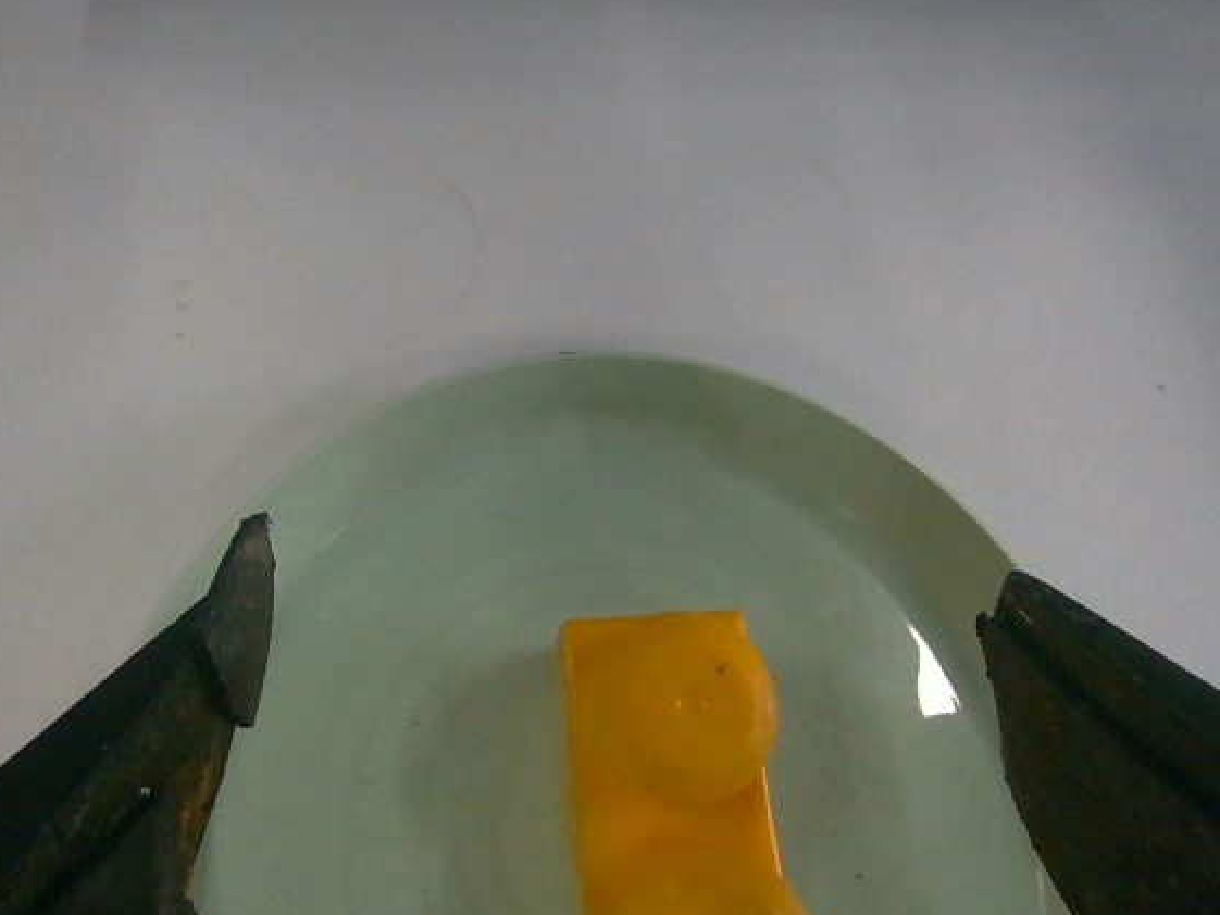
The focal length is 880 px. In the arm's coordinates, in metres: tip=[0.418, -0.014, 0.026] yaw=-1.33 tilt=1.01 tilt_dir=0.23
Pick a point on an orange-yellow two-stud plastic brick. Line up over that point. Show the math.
Orange-yellow two-stud plastic brick: pixel (677, 772)
Where the gripper would land: (605, 666)
Offset right in the image ≈ 0.009 m
Offset up in the image ≈ -0.015 m
Image right, in the arm's axes = (cos(yaw), sin(yaw)) = (cos(-1.33), sin(-1.33)) = (0.238, -0.971)
Image up, in the arm's axes = (-sin(yaw), cos(yaw)) = (0.971, 0.238)
Move = offset right · image right + offset up · image up = 0.009 · (0.238, -0.971) + (-0.015) · (0.971, 0.238) = (-0.012, -0.012) m
Goal = tip + move = (0.418, -0.014) + (-0.012, -0.012) = (0.406, -0.026) m
Distance to move = √((-0.012)² + (-0.012)²) = 0.017 m
Already lined up (within 0.02 m)? 0.017 < 0.02, so yes
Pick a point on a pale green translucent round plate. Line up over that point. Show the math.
Pale green translucent round plate: pixel (483, 511)
Where the gripper would land: (605, 666)
Offset right in the image ≈ -0.021 m
Offset up in the image ≈ 0.043 m
Image right, in the arm's axes = (cos(yaw), sin(yaw)) = (cos(-1.33), sin(-1.33)) = (0.238, -0.971)
Image up, in the arm's axes = (-sin(yaw), cos(yaw)) = (0.971, 0.238)
Move = offset right · image right + offset up · image up = -0.021 · (0.238, -0.971) + 0.043 · (0.971, 0.238) = (0.037, 0.031) m
Goal = tip + move = (0.418, -0.014) + (0.037, 0.031) = (0.455, 0.017) m
Distance to move = √(0.037² + 0.031²) = 0.048 m
Already lined up (within 0.02 m)? 0.048 ≥ 0.02, so no
